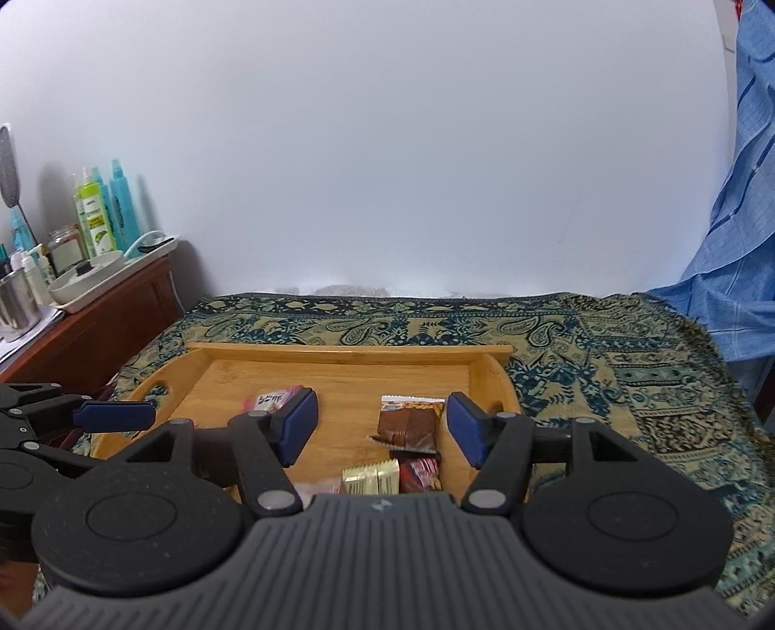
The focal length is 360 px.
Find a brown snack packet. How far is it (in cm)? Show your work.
Location: (407, 425)
Edges: (378, 420), (437, 426)
Apparent span = sqrt((437 - 378)^2 + (426 - 420)^2) = 59 px
Real span ≈ 4.8 cm
Distance = focal length * real span / apparent span = 360 * 4.8 / 59 = 29.3 cm
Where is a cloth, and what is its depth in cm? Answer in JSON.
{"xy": [623, 362], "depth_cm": 33.4}
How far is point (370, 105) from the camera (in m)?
0.47
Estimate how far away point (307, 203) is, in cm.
57.1
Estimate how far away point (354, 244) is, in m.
0.59
